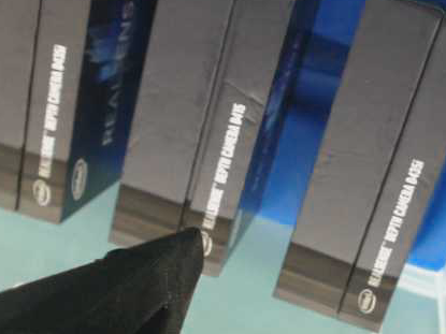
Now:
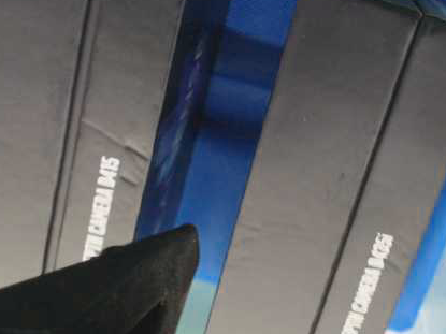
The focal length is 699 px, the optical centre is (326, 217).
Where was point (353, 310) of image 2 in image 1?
[394, 215]
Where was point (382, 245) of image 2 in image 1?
[415, 168]
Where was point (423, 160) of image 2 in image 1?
[444, 109]
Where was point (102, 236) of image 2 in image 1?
[230, 158]
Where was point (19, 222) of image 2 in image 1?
[177, 148]
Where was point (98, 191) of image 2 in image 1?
[229, 127]
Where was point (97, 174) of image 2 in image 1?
[230, 115]
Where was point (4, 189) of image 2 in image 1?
[170, 125]
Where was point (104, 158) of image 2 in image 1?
[236, 105]
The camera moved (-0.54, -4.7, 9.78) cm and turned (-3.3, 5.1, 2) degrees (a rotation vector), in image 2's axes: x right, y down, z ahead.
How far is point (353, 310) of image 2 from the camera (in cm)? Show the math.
Match in image 1: (394, 215)
Lens distortion: small
With the camera's turn undone = (394, 215) rotated by (3.3, -5.1, -2) degrees = (331, 173)
Shift in y = 173 - 310 = -137 px
Pixels from centre = 173 - 217 = -44 px
Depth = (focal length * move down - pixels from centre * move ahead) / shift = (699 * (-4.7) - (-44) * 9.78) / (-137) = (-3285.3 - (-430.32)) / (-137) = -2854.98 / (-137) = 20.8 cm
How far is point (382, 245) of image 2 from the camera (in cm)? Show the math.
Match in image 1: (415, 168)
Lens distortion: small
With the camera's turn undone = (415, 168) rotated by (3.3, -5.1, -2) degrees = (350, 126)
Shift in y = 126 - 245 = -119 px
Pixels from centre = 126 - 217 = -91 px
Depth = (focal length * move down - pixels from centre * move ahead) / shift = (699 * (-4.7) - (-91) * 9.78) / (-119) = (-3285.3 - (-889.98)) / (-119) = -2395.32 / (-119) = 20.1 cm
